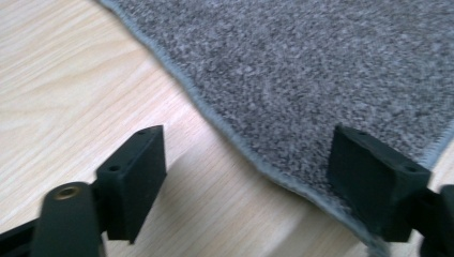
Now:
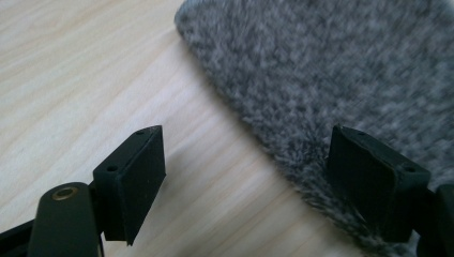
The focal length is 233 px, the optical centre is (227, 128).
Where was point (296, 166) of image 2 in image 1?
moved
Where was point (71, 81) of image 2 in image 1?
out of view
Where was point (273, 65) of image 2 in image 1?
out of view
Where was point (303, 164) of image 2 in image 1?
moved
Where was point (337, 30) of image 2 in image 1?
out of view
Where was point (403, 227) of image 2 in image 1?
on the gripper
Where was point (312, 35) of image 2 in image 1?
out of view
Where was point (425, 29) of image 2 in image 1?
out of view
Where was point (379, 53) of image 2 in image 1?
out of view
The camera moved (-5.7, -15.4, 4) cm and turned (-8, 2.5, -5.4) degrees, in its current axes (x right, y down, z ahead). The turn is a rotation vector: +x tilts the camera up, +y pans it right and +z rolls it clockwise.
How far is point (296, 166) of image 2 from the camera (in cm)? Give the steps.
Match in image 1: it moved, so can't triangulate
Depth by eye ≈ 9.3 cm
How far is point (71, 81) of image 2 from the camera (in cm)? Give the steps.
Match in image 1: out of view, so can't triangulate
Depth by eye ≈ 12.2 cm
